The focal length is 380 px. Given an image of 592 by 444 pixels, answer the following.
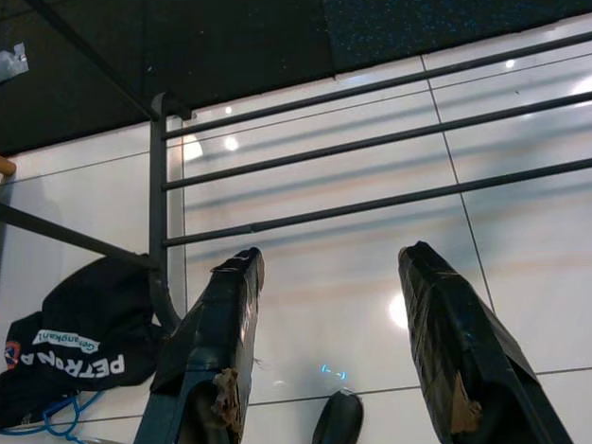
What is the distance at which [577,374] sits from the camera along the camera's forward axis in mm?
538

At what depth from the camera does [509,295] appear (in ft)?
1.92

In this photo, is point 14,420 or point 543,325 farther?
point 14,420

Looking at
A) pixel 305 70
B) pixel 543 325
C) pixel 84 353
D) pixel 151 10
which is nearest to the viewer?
pixel 543 325

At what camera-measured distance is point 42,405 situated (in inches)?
26.75

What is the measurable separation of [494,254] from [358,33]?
19.65 inches

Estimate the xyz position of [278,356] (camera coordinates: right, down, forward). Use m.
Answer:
(-0.029, 0.223, 0.636)

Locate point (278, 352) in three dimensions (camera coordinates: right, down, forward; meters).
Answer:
(-0.029, 0.218, 0.638)

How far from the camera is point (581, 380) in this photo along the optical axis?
0.54 meters

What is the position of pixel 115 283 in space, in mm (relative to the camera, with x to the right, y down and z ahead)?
(-322, 111, 682)

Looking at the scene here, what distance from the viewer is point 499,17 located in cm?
71.0

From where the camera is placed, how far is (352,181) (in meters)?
0.69

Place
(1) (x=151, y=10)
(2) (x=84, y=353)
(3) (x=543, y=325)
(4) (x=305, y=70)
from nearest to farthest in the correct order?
(3) (x=543, y=325) → (2) (x=84, y=353) → (4) (x=305, y=70) → (1) (x=151, y=10)

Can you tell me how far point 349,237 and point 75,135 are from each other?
661mm

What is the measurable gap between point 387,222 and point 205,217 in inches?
13.54

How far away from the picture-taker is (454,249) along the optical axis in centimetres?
62.2

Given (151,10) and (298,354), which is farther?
(151,10)

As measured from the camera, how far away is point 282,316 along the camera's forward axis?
2.141 feet

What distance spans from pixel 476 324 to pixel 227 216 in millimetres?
684

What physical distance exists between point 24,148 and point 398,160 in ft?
2.75

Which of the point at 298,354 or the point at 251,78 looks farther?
the point at 251,78

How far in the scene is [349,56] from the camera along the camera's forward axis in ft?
2.50

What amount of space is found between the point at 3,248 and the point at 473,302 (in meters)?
1.00
